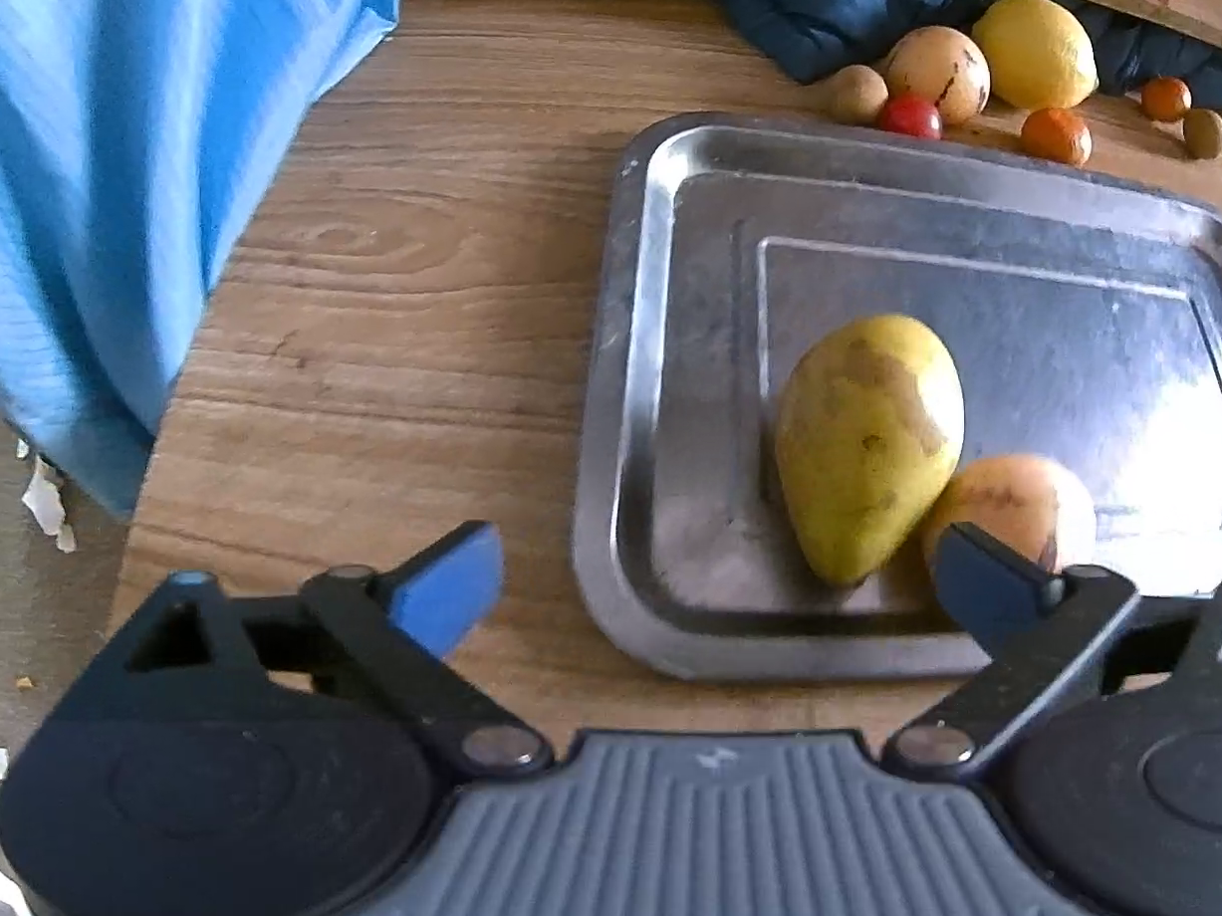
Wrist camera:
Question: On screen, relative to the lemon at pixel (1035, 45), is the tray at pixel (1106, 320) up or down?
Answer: Down.

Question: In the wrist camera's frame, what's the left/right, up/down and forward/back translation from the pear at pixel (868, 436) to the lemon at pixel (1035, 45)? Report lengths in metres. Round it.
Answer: Right by 0.11 m, up by 0.16 m and forward by 0.12 m.

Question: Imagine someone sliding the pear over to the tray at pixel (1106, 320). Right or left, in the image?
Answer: Right.

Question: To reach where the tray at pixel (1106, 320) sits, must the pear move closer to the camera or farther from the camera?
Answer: Farther.

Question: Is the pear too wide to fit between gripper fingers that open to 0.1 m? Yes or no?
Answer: No.

